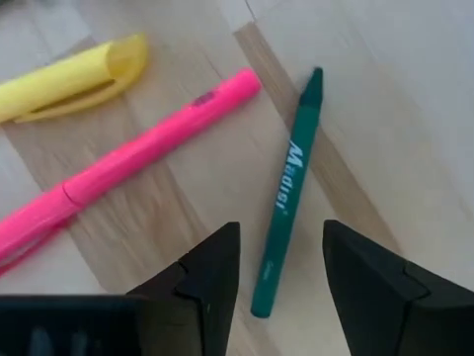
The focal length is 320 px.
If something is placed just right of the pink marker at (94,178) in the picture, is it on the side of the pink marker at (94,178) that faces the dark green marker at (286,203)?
yes
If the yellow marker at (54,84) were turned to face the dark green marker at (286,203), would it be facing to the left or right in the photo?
right
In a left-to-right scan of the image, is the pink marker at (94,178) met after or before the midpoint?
before
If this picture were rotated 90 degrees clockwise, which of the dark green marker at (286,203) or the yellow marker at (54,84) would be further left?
the dark green marker
